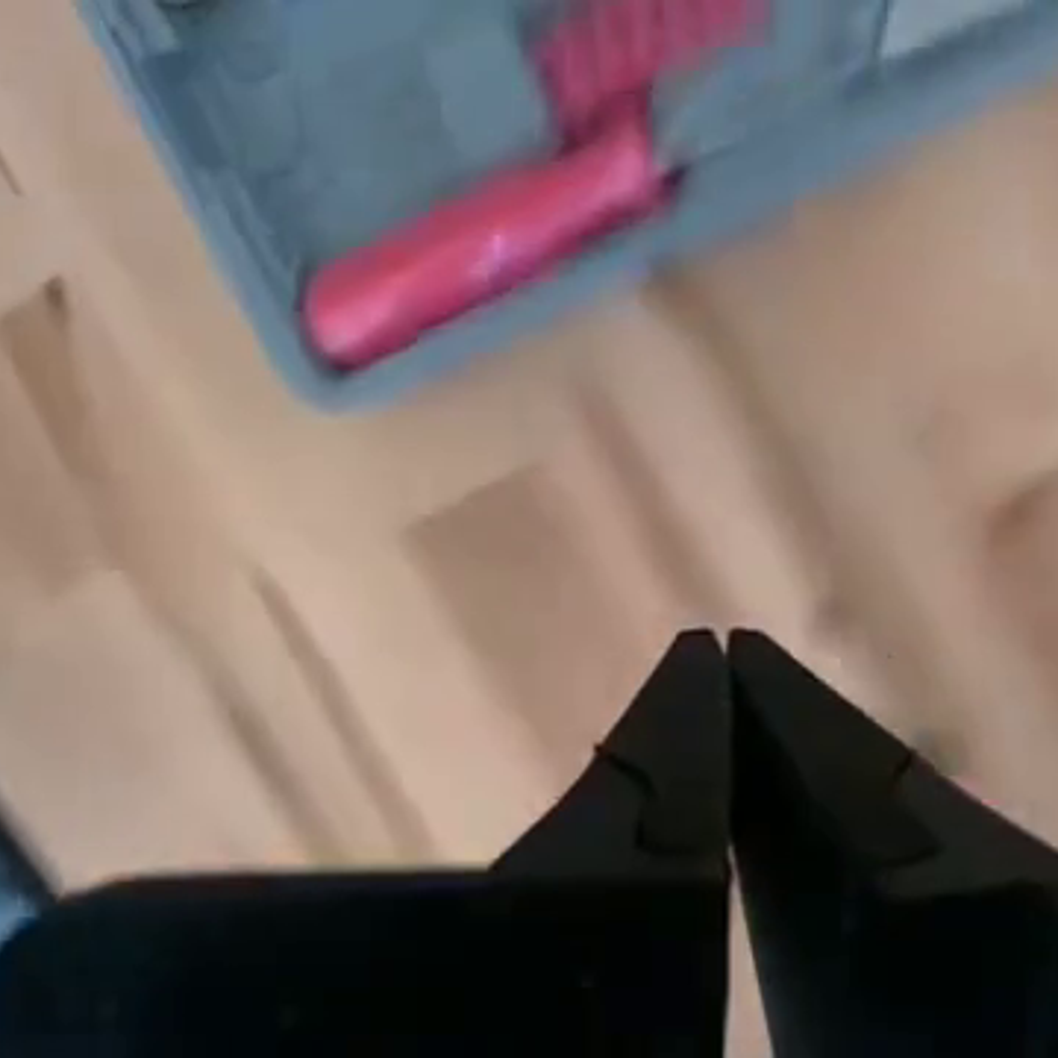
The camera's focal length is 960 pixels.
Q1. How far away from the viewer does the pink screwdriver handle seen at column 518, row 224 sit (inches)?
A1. Roughly 8.3 inches

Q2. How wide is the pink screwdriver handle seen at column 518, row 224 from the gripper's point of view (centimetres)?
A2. Roughly 2.3 centimetres

